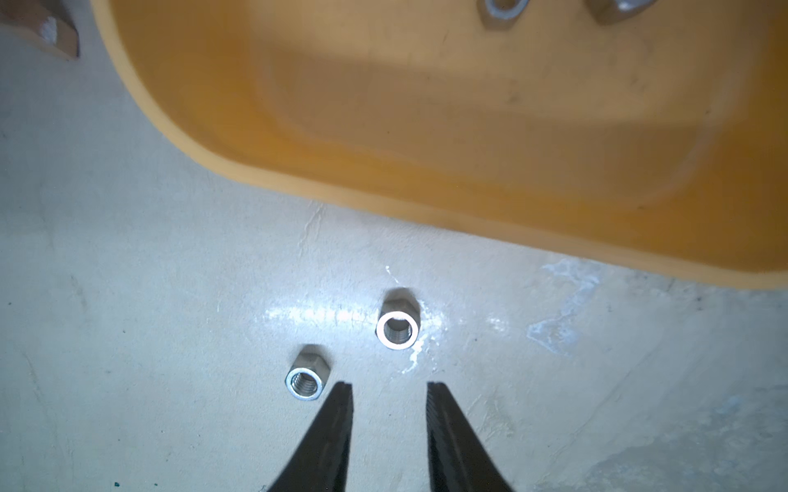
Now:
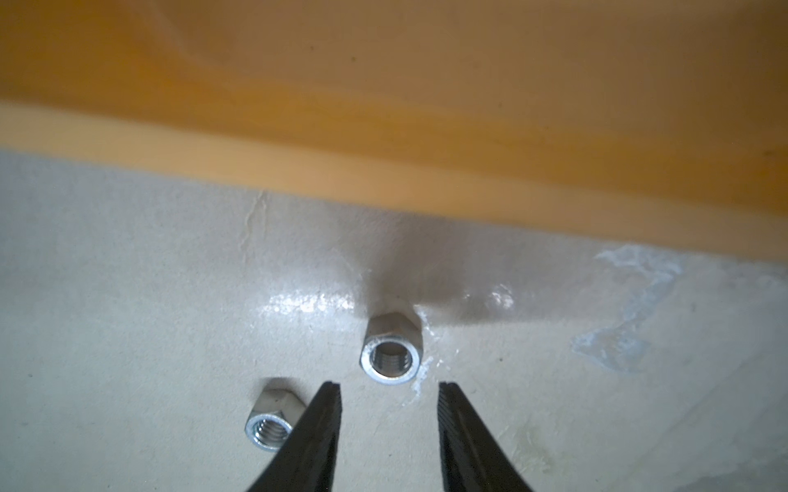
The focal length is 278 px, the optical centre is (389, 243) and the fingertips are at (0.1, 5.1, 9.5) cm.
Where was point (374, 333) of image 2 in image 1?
[386, 312]
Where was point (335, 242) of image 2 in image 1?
[365, 245]
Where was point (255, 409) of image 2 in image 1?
[295, 365]
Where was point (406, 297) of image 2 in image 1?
[410, 288]
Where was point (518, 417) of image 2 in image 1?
[488, 388]
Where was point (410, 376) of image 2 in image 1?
[410, 348]
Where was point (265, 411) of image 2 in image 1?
[302, 366]
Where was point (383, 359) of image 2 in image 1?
[391, 333]
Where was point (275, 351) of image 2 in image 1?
[312, 323]
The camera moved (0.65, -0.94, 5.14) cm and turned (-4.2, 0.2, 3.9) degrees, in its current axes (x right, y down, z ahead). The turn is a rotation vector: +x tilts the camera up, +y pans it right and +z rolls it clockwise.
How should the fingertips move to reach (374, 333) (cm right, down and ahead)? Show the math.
Same point in image 1: (386, 312)
Lens distortion: small
Corrected for the turn = (386, 312) rotated by (4.2, -0.2, -3.9) degrees = (389, 291)
Shift in y = 291 - 333 = -42 px
Pixels from centre = 291 - 243 = 48 px
Depth = (focal length * move down - pixels from centre * move ahead) / shift = (278 * (-0.94) - 48 * 5.14) / (-42) = (-261.32 - 246.72) / (-42) = -508.04 / (-42) = 12.1 cm
Right of the camera: about -0.7 cm
Down from the camera: about 3.6 cm
Offset = (right, down, depth) - fingertips = (-0.7, 3.6, 12.1) - (0.1, 5.1, 9.5) = (-0.8, -1.5, 2.6) cm
Would closing now pinch that exact spot? no
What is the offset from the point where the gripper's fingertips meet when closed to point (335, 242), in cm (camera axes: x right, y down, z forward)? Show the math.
Same point in image 1: (365, 245)
Lens distortion: small
Corrected for the turn = (365, 245) rotated by (4.2, -0.2, -3.9) degrees = (363, 226)
Shift in x = 363 - 335 = 28 px
Pixels from centre = 363 - 389 = -26 px
Depth = (focal length * move right - pixels from centre * move ahead) / shift = (278 * 0.65 - (-26) * 5.14) / 28 = (180.7 - (-133.64)) / 28 = 314.34 / 28 = 11.2 cm
Right of the camera = (x - centre x) * depth / focal length = (335 - 389) * 11.2 / 278 = -2.2 cm
Down from the camera = (y - centre y) * depth / focal length = (242 - 243) * 11.2 / 278 = 0.0 cm
Offset = (right, down, depth) - fingertips = (-2.2, 0.0, 11.2) - (0.1, 5.1, 9.5) = (-2.3, -5.1, 1.7) cm
Would closing now pinch that exact spot? no
